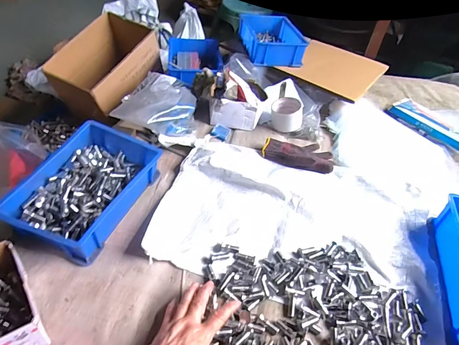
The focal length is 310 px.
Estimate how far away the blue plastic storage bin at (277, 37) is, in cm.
103.6
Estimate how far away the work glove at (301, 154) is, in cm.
78.1
